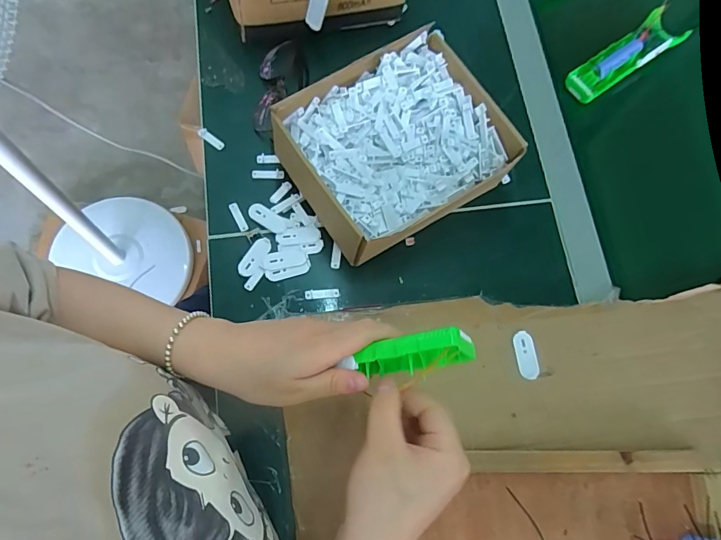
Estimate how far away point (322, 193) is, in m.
0.446
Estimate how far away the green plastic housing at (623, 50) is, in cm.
53.8
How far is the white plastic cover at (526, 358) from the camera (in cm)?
45.5
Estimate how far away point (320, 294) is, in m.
0.481
